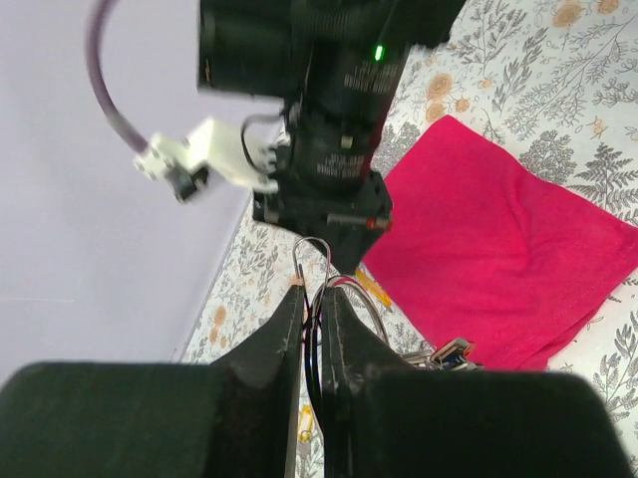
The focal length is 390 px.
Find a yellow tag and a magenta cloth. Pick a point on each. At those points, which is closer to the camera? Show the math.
Yellow tag: pixel (371, 286), depth ~ 53.3 cm
Magenta cloth: pixel (494, 258), depth ~ 40.9 cm
Depths: 40.9 < 53.3
Closer: magenta cloth
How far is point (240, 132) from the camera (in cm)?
26.9
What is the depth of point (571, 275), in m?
0.356
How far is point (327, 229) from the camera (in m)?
0.306
